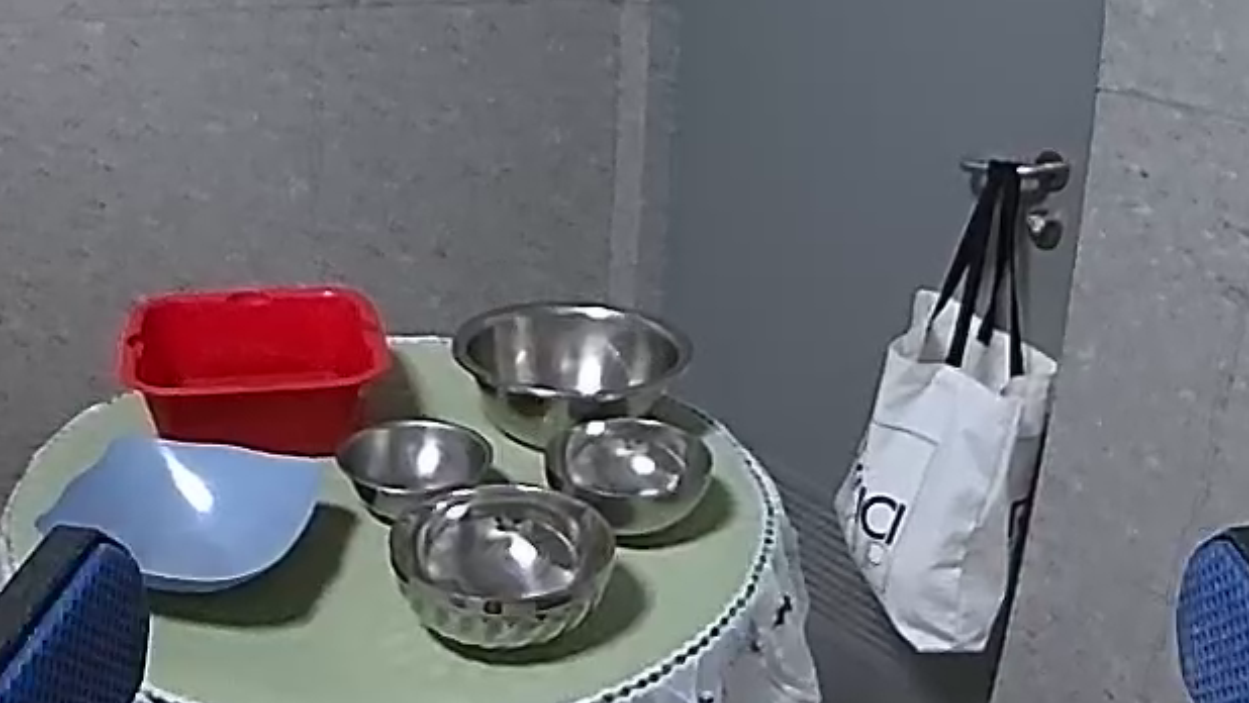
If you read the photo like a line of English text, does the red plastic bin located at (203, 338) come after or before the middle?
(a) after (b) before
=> (b) before
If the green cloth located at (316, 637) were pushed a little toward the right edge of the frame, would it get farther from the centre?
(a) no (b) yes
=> (a) no
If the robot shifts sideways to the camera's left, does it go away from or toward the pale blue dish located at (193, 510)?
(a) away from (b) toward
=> (b) toward
